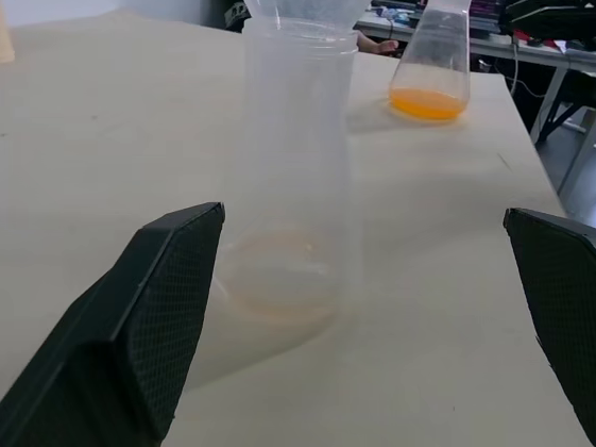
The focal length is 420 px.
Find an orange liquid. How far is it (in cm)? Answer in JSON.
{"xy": [428, 105], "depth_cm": 45.3}
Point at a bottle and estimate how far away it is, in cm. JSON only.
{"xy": [431, 82], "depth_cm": 44.0}
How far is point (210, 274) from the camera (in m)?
0.091
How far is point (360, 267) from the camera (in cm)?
22.5
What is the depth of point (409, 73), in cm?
44.6
